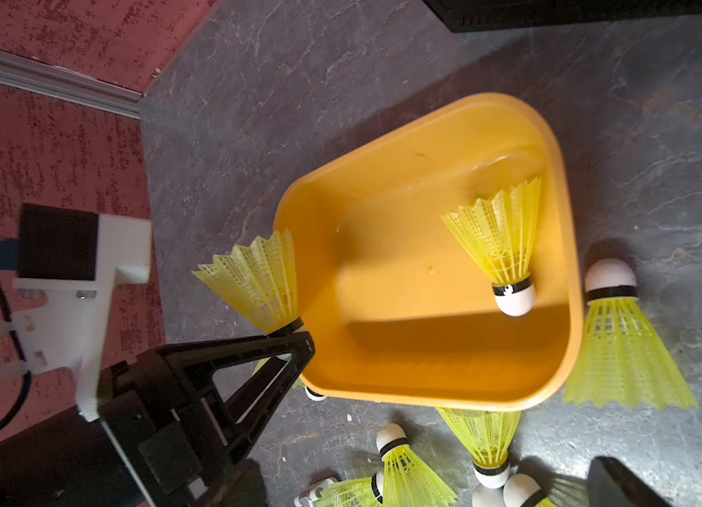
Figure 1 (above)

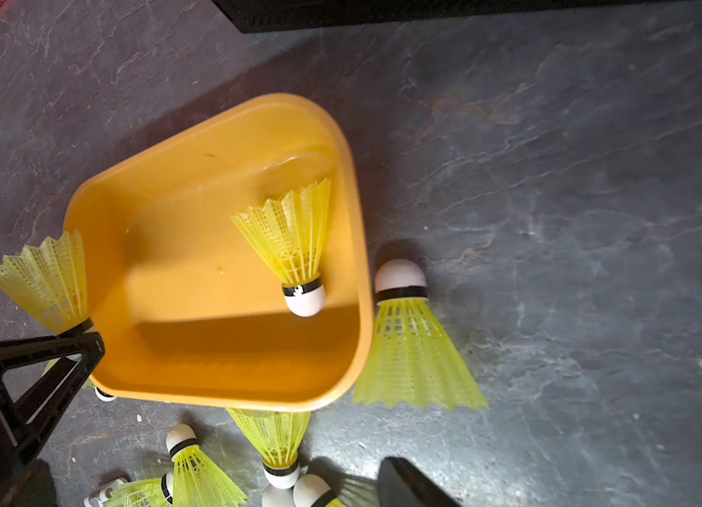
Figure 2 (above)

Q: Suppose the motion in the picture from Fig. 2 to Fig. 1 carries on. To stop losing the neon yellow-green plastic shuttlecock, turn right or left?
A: Right
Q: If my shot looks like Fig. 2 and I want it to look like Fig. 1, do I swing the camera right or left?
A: Left
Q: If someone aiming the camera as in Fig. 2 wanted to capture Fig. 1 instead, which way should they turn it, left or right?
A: Left
